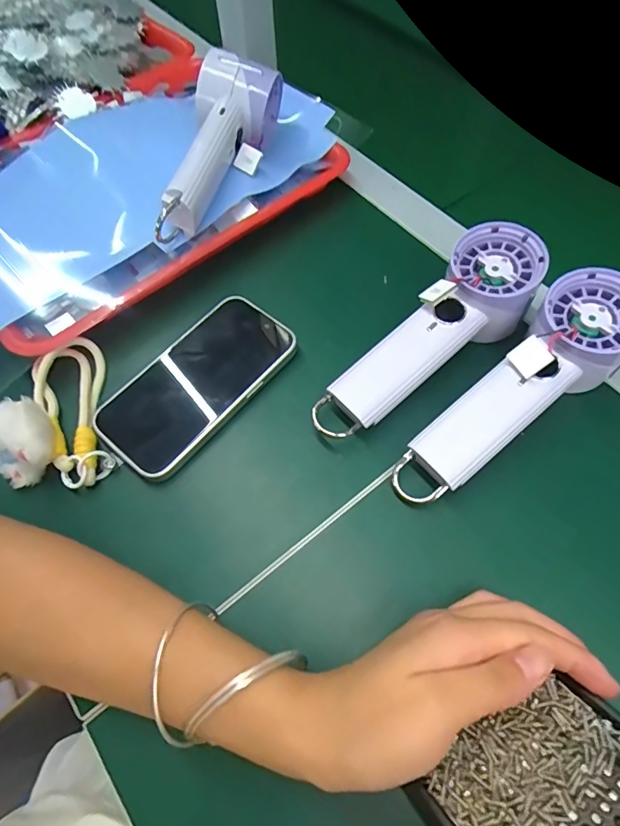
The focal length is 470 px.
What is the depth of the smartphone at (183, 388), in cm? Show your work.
Edges: (118, 458), (266, 313)
Physical size across the line of sight ≈ 14.9 cm
Size in pixels = sqrt((266 - 118)^2 + (458 - 313)^2) = 207 px
Depth = focal length * physical size / size in pixels = 470 * 14.9 / 207 = 33.8 cm
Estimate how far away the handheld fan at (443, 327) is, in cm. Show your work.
Edges: (527, 227), (338, 438)
Physical size across the line of sight ≈ 20.1 cm
Size in pixels = sqrt((527 - 338)^2 + (438 - 227)^2) = 283 px
Depth = focal length * physical size / size in pixels = 470 * 20.1 / 283 = 33.4 cm
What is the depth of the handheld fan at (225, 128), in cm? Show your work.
Edges: (221, 48), (162, 245)
Physical size across the line of sight ≈ 16.9 cm
Size in pixels = sqrt((221 - 162)^2 + (245 - 48)^2) = 206 px
Depth = focal length * physical size / size in pixels = 470 * 16.9 / 206 = 38.6 cm
